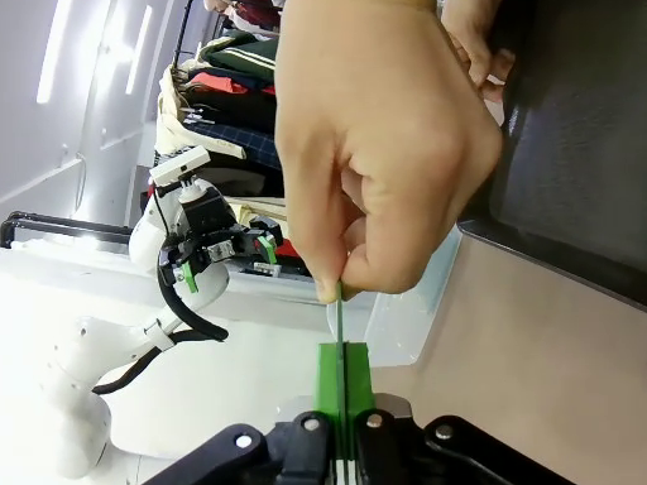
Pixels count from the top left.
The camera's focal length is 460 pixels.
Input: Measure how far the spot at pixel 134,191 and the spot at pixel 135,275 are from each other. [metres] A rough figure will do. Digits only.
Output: 4.3
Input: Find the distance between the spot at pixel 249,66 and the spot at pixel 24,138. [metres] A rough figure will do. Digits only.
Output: 2.0
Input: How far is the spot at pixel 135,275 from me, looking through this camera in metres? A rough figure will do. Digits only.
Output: 1.9
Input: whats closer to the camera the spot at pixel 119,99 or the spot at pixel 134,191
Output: spot at pixel 119,99
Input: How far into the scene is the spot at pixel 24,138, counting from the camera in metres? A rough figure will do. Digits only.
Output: 2.6
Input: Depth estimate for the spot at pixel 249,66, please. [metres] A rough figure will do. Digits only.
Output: 1.5
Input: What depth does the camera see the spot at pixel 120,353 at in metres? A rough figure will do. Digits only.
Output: 0.7
